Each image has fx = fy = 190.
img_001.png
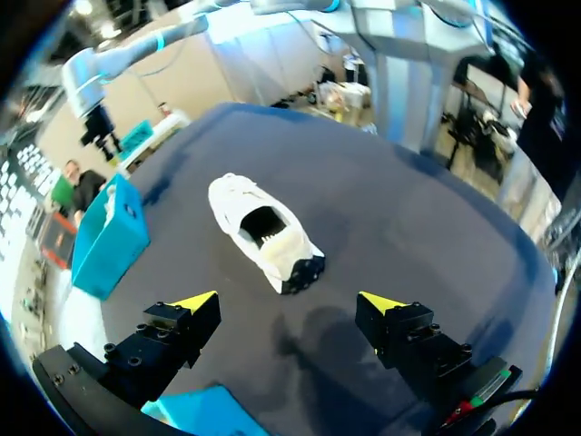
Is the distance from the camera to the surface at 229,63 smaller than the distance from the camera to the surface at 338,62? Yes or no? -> yes
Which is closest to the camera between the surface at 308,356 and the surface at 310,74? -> the surface at 308,356
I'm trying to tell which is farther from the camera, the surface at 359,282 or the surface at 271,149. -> the surface at 271,149
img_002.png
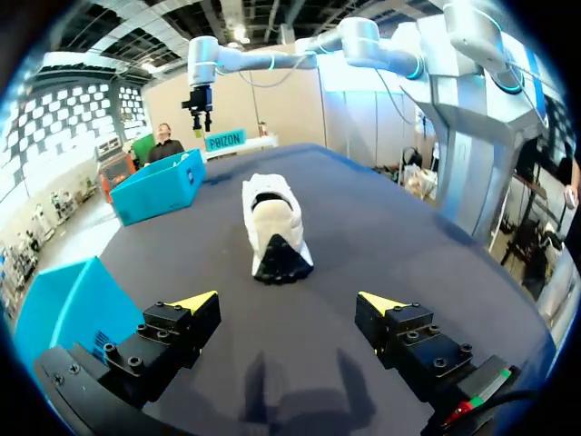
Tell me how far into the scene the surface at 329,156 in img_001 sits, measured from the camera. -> 43.7cm
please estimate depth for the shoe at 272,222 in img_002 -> 23.8cm
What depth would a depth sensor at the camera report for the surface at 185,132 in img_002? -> 216.5cm
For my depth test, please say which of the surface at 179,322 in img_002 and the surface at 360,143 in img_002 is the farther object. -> the surface at 360,143 in img_002
